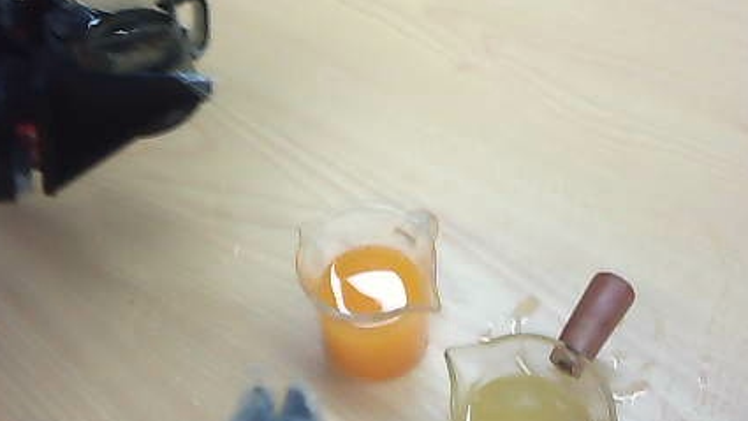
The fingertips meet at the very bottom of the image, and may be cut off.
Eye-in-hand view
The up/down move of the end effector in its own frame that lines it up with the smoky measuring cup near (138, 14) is 8.6 cm down.
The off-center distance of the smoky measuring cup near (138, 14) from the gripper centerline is 10.0 cm left.
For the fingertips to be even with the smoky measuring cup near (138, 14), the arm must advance 28.0 cm.
